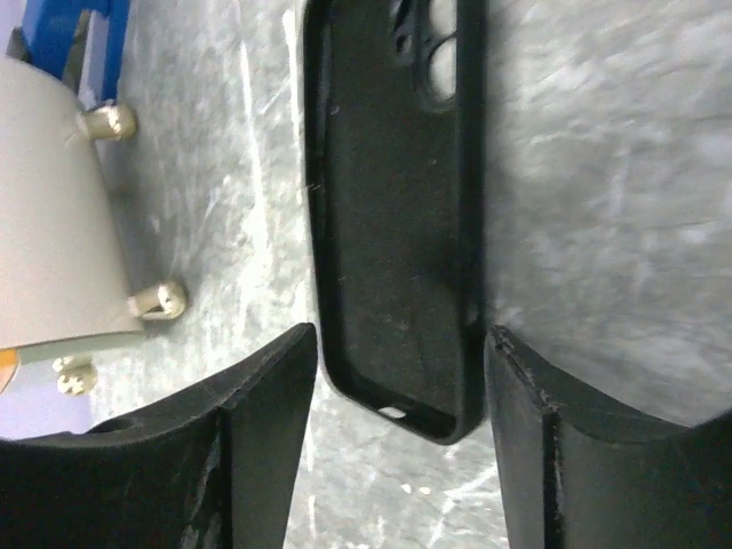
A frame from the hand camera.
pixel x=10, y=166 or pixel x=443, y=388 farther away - Pixel x=10, y=166
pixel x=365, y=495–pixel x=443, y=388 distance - 9cm
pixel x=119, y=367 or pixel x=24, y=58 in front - Pixel x=24, y=58
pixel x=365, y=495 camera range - 22cm
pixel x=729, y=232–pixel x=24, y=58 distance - 38cm
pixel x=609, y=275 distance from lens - 12cm
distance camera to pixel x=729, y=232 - 10cm
